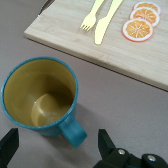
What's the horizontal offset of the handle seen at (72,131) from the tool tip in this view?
right: 1.6 cm

